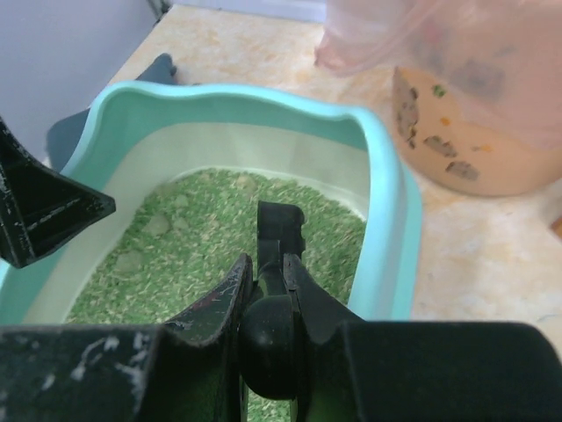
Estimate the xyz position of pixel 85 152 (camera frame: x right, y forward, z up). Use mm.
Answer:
(-174, 303, 55)

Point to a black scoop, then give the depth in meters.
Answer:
(279,233), 0.187 meters

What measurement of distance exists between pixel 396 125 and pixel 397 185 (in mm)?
183

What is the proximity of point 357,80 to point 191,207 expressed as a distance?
292mm

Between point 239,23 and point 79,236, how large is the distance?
456mm

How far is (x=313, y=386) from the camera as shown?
0.058 metres

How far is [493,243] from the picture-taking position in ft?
1.153

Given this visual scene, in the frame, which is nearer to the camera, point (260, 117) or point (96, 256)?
point (260, 117)

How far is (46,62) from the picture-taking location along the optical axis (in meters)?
0.552

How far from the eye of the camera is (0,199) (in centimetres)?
19.8

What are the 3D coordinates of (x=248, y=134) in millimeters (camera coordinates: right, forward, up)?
(-35, 379, 88)

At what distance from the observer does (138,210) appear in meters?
0.413

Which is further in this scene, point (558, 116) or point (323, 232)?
point (323, 232)

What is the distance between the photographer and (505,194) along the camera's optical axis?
35.5 centimetres

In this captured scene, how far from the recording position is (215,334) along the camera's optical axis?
65 millimetres

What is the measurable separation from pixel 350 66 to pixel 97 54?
1.735 feet

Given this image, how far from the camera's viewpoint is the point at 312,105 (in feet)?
0.900
